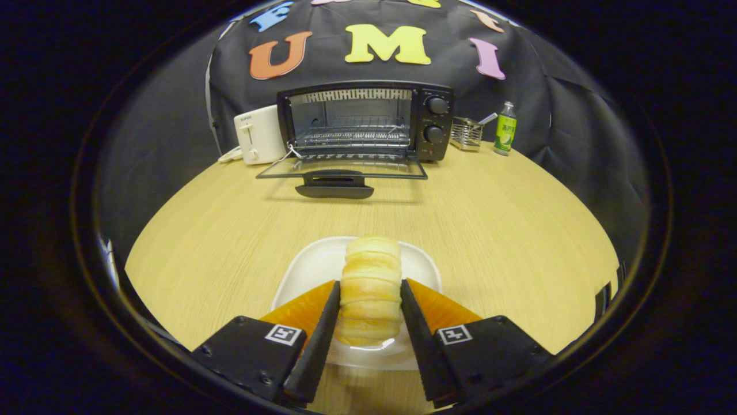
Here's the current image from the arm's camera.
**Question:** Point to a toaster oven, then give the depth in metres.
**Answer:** [364, 123], 0.488 m

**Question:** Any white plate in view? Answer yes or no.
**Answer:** yes

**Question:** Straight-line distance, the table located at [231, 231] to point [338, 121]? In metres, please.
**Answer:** Estimated: 0.446 m.

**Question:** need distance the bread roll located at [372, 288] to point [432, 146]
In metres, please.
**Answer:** ~0.306 m

